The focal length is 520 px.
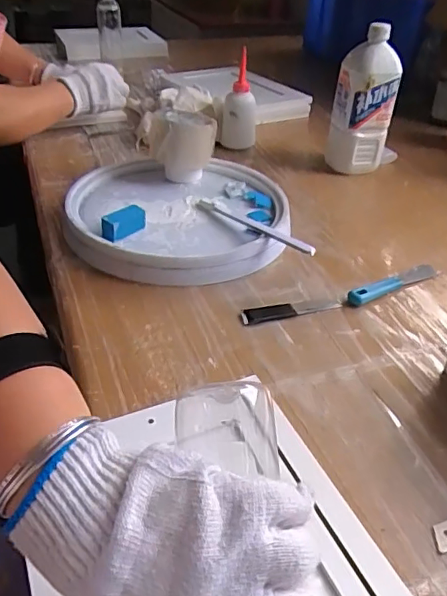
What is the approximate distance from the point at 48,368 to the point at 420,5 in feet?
4.376

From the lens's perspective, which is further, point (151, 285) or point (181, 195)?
point (181, 195)

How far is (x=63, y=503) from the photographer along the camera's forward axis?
22.6cm

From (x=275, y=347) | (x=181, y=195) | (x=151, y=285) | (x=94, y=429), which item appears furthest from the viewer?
(x=181, y=195)

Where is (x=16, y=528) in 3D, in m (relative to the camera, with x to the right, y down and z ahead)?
(-0.091, 0.101, 0.230)

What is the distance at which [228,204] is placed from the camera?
728 mm

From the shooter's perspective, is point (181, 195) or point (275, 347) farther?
point (181, 195)

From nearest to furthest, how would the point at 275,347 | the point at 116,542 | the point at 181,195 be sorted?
the point at 116,542 < the point at 275,347 < the point at 181,195

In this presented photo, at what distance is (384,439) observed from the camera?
45.8cm

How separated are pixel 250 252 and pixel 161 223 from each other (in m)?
0.137

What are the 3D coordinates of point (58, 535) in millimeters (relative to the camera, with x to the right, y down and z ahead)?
(-70, 101, 224)

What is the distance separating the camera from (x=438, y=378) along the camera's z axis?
1.723ft

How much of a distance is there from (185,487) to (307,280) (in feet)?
1.397

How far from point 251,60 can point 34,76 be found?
66.8cm

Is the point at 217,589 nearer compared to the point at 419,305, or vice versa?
the point at 217,589

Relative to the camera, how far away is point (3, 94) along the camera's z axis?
0.801 m

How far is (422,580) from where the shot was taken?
367mm

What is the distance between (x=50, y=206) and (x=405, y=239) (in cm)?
51.1

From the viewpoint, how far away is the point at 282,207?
706 millimetres

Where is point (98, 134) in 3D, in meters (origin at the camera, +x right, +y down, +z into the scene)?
(-0.242, -0.315, 0.982)

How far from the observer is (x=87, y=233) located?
0.621 m

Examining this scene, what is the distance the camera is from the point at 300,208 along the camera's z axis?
2.585 feet

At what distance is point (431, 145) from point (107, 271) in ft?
2.418
